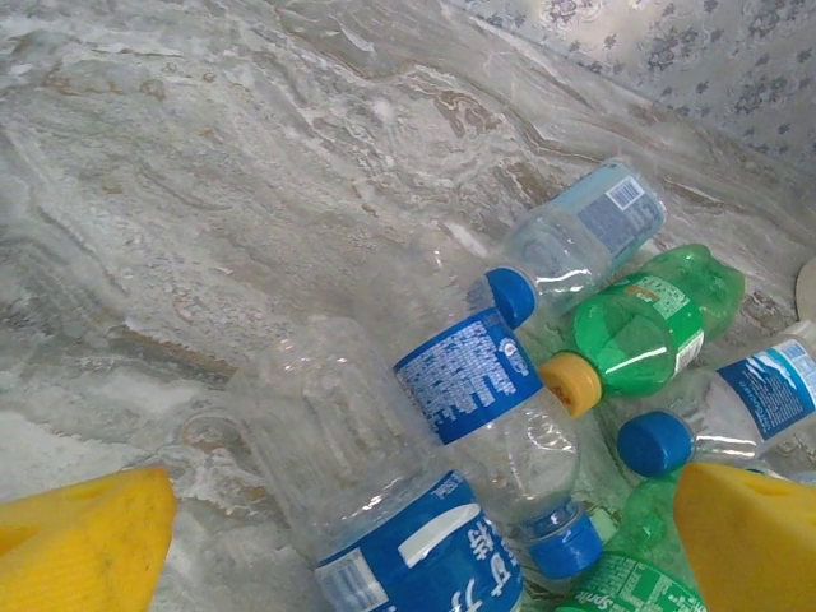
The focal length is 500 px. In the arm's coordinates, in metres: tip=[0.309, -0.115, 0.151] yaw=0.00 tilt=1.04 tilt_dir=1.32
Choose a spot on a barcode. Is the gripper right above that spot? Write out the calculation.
Barcode: at (349, 585)
Spot straight below the gripper: (316, 543)
Offset right in the image ≈ 0.011 m
Offset up in the image ≈ -0.012 m
Image right, in the arm's axes = (cos(yaw), sin(yaw)) = (cos(0.00), sin(0.00)) = (1.000, 0.000)
Image up, in the arm's axes = (-sin(yaw), cos(yaw)) = (0.000, 1.000)
Move = offset right × image right + offset up × image up = 0.011 × (1.000, 0.000) + (-0.012) × (0.000, 1.000) = (0.011, -0.012) m
Target = tip + move = (0.309, -0.115) + (0.011, -0.012) = (0.320, -0.127) m
Length of the move = √(0.011² + (-0.012)²) = 0.016 m
Lined up (within 0.02 m)? 0.016 < 0.02, so yes
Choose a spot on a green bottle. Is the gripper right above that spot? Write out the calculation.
Green bottle: at (641, 330)
Spot straight below the gripper: (316, 543)
Offset right in the image ≈ 0.150 m
Offset up in the image ≈ 0.102 m
Image right, in the arm's axes = (cos(yaw), sin(yaw)) = (cos(0.00), sin(0.00)) = (1.000, 0.000)
Image up, in the arm's axes = (-sin(yaw), cos(yaw)) = (0.000, 1.000)
Move = offset right × image right + offset up × image up = 0.150 × (1.000, 0.000) + 0.102 × (0.000, 1.000) = (0.150, 0.102) m
Target = tip + move = (0.309, -0.115) + (0.150, 0.102) = (0.459, -0.013) m
Length of the move = √(0.150² + 0.102²) = 0.181 m
Lined up (within 0.02 m)? 0.181 ≥ 0.02, so no
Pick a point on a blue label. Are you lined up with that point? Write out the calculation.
Blue label: at (472, 372)
Spot straight below the gripper: (316, 543)
Offset right in the image ≈ 0.055 m
Offset up in the image ≈ 0.065 m
Image right, in the arm's axes = (cos(yaw), sin(yaw)) = (cos(0.00), sin(0.00)) = (1.000, 0.000)
Image up, in the arm's axes = (-sin(yaw), cos(yaw)) = (0.000, 1.000)
Move = offset right × image right + offset up × image up = 0.055 × (1.000, 0.000) + 0.065 × (0.000, 1.000) = (0.055, 0.065) m
Target = tip + move = (0.309, -0.115) + (0.055, 0.065) = (0.364, -0.050) m
Length of the move = √(0.055² + 0.065²) = 0.085 m
Lined up (within 0.02 m)? 0.085 ≥ 0.02, so no
